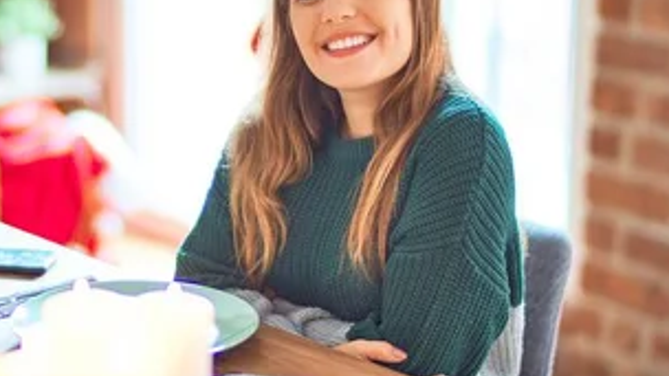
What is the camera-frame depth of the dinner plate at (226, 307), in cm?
203.0
